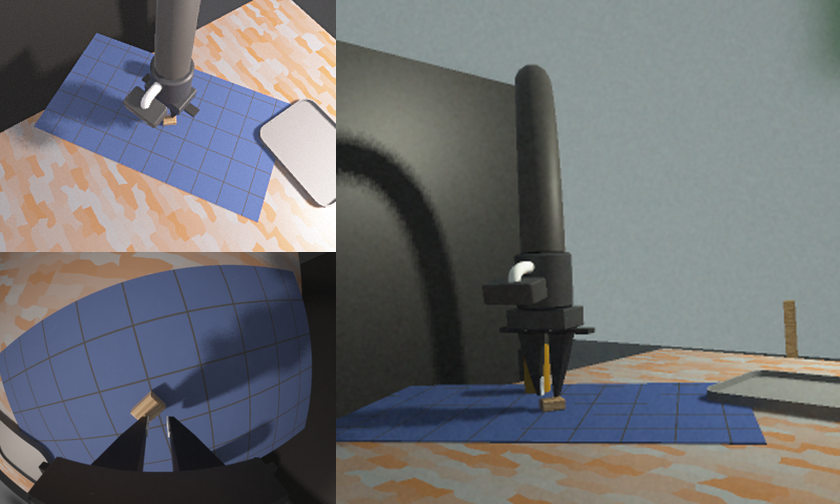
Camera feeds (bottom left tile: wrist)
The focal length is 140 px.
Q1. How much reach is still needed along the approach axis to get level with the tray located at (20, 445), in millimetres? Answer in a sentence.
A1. The approach-axis offset between the TCP and the tray located at (20, 445) is 9 millimetres.

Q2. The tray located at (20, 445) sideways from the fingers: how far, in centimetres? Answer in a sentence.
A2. The lateral offset of the tray located at (20, 445) from the gripper fingertips is 25 centimetres to the left.

